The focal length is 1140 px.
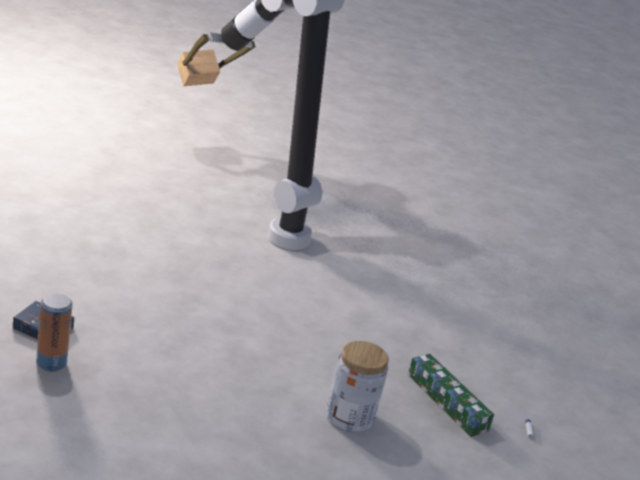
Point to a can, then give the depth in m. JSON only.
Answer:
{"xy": [54, 332], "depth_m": 1.929}

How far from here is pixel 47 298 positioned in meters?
1.928

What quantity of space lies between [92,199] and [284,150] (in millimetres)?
591

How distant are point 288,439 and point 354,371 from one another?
16.3cm

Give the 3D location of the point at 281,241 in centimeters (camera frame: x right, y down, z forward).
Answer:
(-8.4, 0.3, 247.4)

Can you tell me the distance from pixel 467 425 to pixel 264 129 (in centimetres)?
122.0

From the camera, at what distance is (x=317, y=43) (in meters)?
2.299

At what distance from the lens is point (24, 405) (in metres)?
1.886

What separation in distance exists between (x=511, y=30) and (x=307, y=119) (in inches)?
78.21

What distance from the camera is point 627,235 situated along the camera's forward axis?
2862 mm

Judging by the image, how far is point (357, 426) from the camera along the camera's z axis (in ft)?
6.478

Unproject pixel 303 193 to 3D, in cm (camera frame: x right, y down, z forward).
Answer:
(-3.5, -9.9, 242.7)

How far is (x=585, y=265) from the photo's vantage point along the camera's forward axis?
2.682m

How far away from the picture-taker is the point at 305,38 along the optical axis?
2.301 m

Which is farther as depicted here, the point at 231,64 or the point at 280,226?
the point at 231,64

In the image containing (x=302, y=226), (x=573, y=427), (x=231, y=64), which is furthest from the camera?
(x=231, y=64)

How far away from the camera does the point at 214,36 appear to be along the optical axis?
250.3 centimetres

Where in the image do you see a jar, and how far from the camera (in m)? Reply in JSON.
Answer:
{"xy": [357, 386], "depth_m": 1.931}

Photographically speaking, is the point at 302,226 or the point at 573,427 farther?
the point at 302,226
